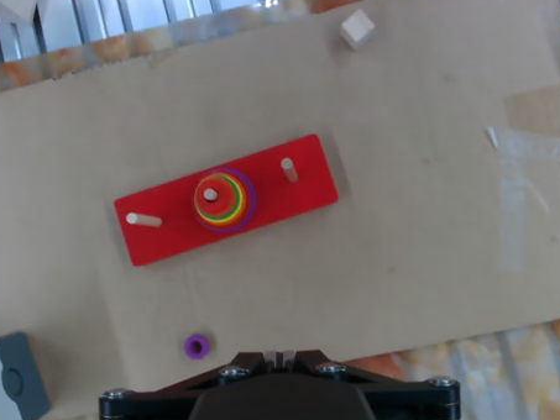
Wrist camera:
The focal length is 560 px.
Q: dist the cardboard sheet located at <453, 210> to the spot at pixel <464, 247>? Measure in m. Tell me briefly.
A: They're about 0.032 m apart.
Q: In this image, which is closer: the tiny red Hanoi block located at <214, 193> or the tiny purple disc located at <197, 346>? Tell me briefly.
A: The tiny red Hanoi block is closer to the camera.
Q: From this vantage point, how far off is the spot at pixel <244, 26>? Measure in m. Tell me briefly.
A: Its depth is about 0.492 m.
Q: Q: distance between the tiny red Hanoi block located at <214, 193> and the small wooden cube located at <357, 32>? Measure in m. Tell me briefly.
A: Straight line: 0.181 m.
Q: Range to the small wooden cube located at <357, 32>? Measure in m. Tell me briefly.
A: Estimated at 0.458 m.
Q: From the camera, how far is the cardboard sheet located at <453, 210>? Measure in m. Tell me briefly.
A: I'd say 0.461 m.
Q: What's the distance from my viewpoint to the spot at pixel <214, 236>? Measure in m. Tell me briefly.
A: Close to 0.464 m.
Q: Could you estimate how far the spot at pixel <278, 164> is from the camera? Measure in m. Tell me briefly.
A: Around 0.464 m.
